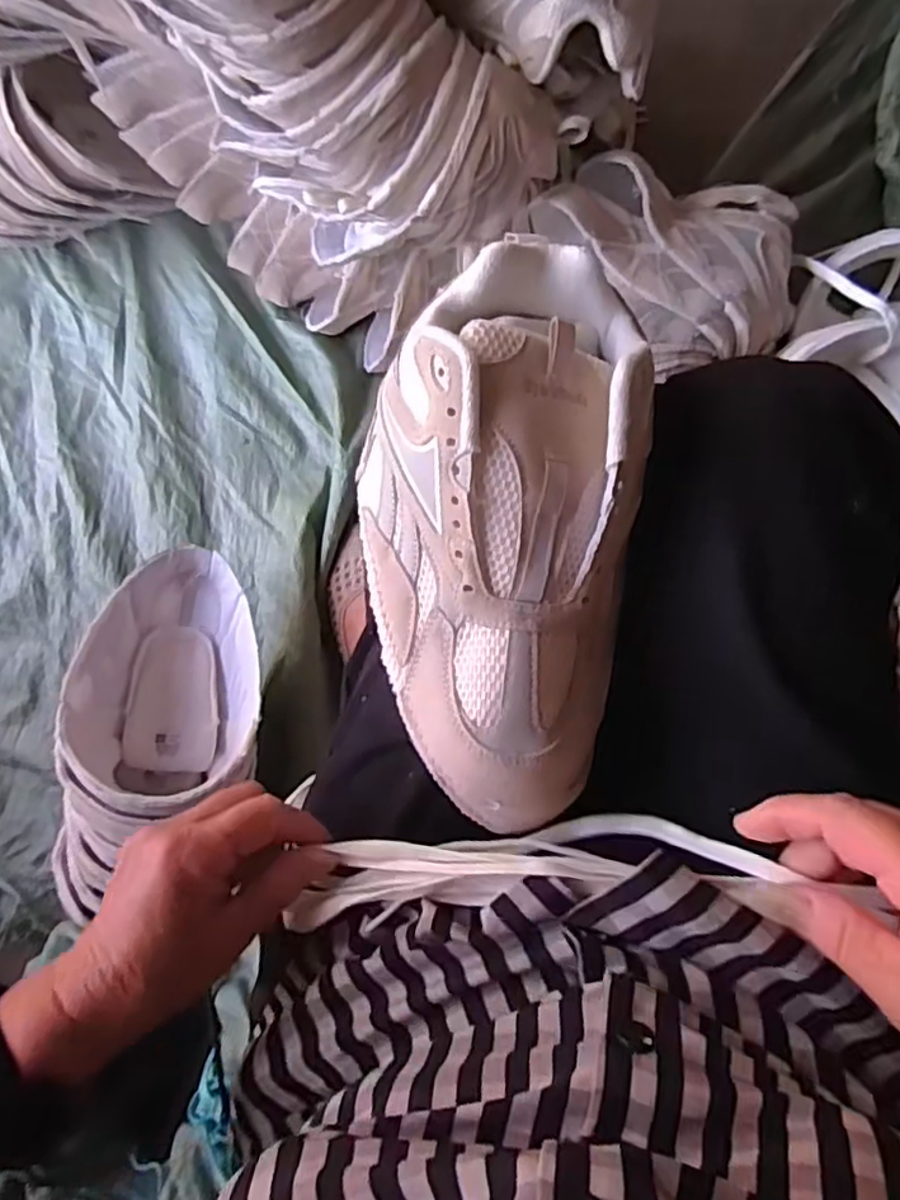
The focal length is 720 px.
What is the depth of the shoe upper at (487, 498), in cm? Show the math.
Edge pixels: (562, 243), (468, 819)
Physical size ≈ 25.8 cm
Size in the image = √((562 - 468)² + (819 - 243)²) = 584 px
Depth = focal length × physical size / size in the image = 720 × 25.8 / 584 = 31.8 cm
